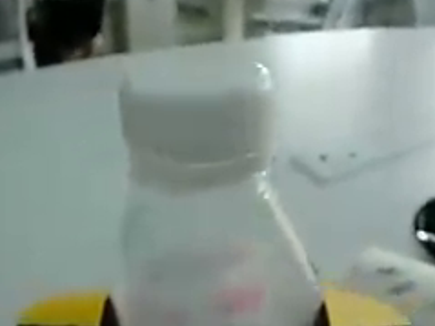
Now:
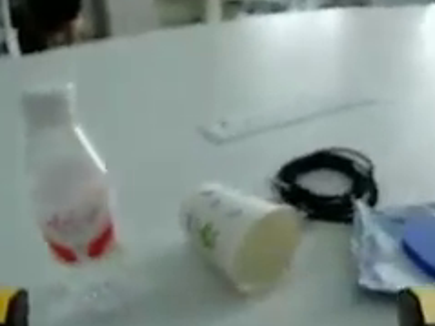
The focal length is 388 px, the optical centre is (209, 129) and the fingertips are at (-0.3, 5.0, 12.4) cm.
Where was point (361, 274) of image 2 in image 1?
out of view
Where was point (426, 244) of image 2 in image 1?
out of view
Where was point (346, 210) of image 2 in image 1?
out of view
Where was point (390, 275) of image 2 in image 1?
out of view
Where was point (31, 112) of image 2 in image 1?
[133, 136]
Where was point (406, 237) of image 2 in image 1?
out of view
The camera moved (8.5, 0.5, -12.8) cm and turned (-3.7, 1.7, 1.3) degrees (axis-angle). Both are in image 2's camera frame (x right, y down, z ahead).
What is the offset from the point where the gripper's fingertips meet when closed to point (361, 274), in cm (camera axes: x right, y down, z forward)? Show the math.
Same point in image 1: out of view, so can't triangulate
Estimated depth ≈ 26.4 cm
Right of the camera ≈ 11.6 cm
Down from the camera ≈ 11.0 cm
From the fingertips = (right, down, depth) - fingertips = (11.6, 11.0, 26.4) - (-0.3, 5.0, 12.4) = (11.9, 6.0, 14.0) cm
Between the fingers? no
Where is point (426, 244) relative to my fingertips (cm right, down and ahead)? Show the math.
Same point in image 1: out of view, so can't triangulate
Estimated depth ≈ 28.9 cm
Right of the camera ≈ 19.0 cm
Down from the camera ≈ 10.1 cm
From the fingertips = (right, down, depth) - fingertips = (19.0, 10.1, 28.9) - (-0.3, 5.0, 12.4) = (19.3, 5.1, 16.5) cm
Between the fingers? no
